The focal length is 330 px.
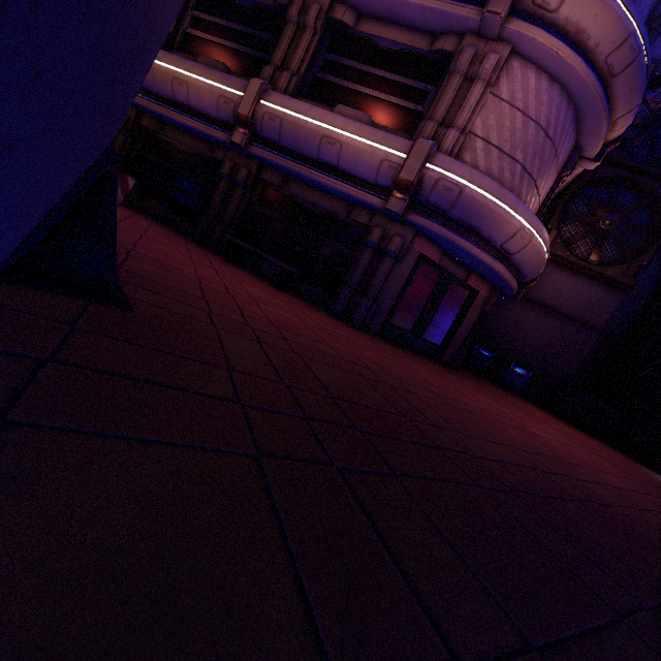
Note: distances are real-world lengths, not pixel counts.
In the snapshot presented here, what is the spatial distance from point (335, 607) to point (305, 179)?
9552mm

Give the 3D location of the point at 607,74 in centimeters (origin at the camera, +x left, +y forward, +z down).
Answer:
(-667, 795, -615)

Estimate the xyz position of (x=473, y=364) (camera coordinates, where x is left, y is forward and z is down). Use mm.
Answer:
(-6414, 14820, 1505)

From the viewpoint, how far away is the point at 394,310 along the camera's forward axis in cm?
937

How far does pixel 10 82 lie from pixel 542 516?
135 inches

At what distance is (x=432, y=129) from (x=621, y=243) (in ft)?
35.6

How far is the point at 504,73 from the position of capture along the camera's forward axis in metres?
8.07

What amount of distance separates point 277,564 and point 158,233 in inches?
315

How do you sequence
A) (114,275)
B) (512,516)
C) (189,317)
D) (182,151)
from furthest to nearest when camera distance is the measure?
(182,151), (189,317), (114,275), (512,516)

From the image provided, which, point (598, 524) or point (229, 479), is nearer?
point (229, 479)

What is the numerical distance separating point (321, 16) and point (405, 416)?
36.7 feet

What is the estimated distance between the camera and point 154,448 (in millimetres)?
1227

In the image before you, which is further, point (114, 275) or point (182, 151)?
point (182, 151)

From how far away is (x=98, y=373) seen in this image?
4.92 feet

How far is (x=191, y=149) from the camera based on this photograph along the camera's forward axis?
35.1 feet

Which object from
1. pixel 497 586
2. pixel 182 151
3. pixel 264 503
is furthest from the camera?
pixel 182 151

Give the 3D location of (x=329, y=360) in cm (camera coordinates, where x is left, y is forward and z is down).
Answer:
(1, 384, 35)

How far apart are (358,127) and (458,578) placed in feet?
29.6

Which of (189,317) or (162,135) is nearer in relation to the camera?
(189,317)

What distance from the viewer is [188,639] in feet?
2.41

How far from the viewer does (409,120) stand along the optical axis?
352 inches

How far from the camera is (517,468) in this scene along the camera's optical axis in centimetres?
335

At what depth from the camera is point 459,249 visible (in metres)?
8.35
